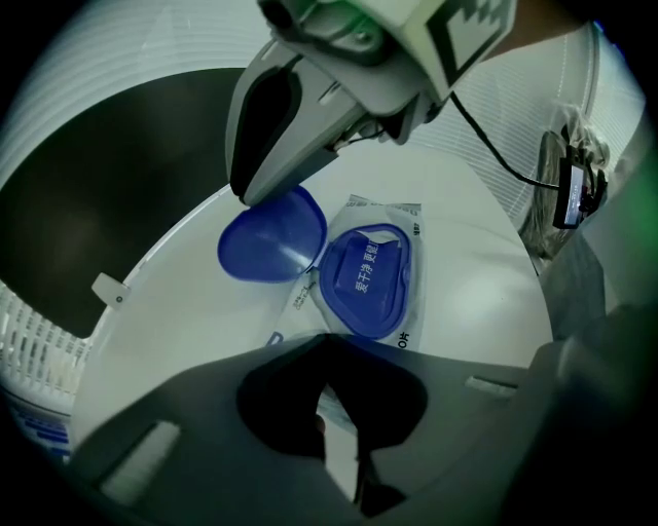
Please compare the surface at column 254, row 181 and the surface at column 311, row 211 and say which is nearer to the camera.
Options: the surface at column 254, row 181 | the surface at column 311, row 211
the surface at column 254, row 181
Please compare the surface at column 440, row 308 and the surface at column 381, row 183 and say which is nearer to the camera.
Options: the surface at column 440, row 308 | the surface at column 381, row 183
the surface at column 440, row 308
Please compare the surface at column 469, row 312 and the surface at column 269, row 176 and say which is nearer to the camera.
Options: the surface at column 469, row 312 | the surface at column 269, row 176
the surface at column 269, row 176
The surface at column 434, row 314: more than 310 mm from the lens or not?
Options: No | Yes
No
For the log: distance between the surface at column 254, row 181 and the surface at column 434, row 314?
Options: 189 mm | 370 mm | 50 mm | 97 mm
189 mm
